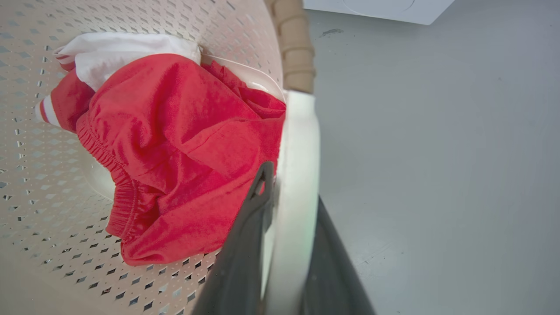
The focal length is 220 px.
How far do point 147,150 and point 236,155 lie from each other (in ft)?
0.273

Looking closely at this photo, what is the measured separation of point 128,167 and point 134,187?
2.0 cm

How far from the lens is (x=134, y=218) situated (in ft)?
0.635

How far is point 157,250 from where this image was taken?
0.186 m

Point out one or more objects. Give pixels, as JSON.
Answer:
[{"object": "white handle", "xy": [297, 144]}]

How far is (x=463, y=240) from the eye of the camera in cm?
24.3

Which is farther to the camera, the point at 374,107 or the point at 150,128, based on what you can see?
the point at 374,107

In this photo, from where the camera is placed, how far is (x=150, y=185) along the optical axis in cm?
19.2

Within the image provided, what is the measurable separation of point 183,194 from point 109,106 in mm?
100

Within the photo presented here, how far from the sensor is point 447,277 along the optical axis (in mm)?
245

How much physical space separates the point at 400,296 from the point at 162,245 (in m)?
0.268

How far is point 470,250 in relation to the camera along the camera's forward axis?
0.797ft

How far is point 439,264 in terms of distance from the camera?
9.70 inches

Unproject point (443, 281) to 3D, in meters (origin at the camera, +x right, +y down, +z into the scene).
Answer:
(0.195, 0.147, 0.245)

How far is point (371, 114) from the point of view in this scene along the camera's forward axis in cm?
25.4

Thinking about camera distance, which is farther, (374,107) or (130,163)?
(374,107)

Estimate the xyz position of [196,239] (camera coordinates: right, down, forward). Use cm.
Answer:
(-7.1, 7.2, 18.7)
